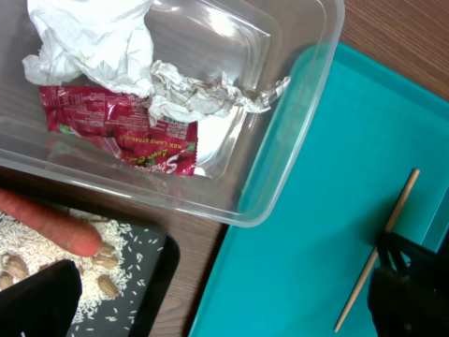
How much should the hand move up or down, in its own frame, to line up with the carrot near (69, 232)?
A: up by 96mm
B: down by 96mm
B
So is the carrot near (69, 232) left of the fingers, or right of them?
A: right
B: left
B
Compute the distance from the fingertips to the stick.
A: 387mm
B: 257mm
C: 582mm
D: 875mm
A
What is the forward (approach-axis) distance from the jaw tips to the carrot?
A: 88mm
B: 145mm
B
